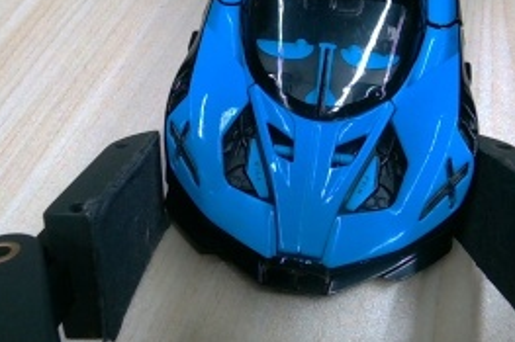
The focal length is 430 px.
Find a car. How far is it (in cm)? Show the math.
Position in the image: (322, 124)
Opposite edges: (169, 94), (470, 94)
Size in pixels = 470 - 169 = 301 px
True size ≈ 6.0 cm
Depth = focal length · true size / size in pixels = 430 · 6.0 / 301 = 8.6 cm
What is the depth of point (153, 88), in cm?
12.4
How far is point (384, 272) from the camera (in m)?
0.079
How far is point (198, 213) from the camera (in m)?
0.080
